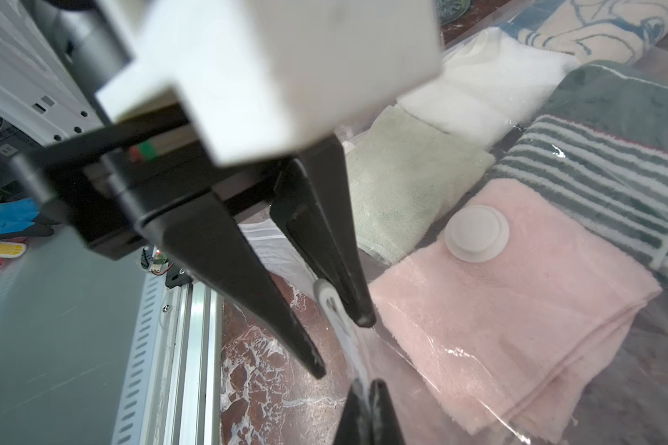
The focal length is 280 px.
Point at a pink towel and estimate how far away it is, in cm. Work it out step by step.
Pixel: (490, 324)
Endpoints: (426, 381), (595, 236)
Span in the image = √((595 - 426)² + (381 - 236)²) = 223 px
Real span ≈ 17.5 cm
Depth = focal length · real span / span in the image = 280 · 17.5 / 223 = 22.0 cm
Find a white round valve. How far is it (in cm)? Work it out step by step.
Pixel: (477, 229)
Endpoints: (476, 205), (476, 262)
Span in the image = 262 - 205 = 57 px
Real span ≈ 5.4 cm
Depth = focal length · real span / span in the image = 280 · 5.4 / 57 = 26.5 cm
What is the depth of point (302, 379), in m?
0.28
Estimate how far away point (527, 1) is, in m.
0.50
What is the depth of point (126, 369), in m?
0.36
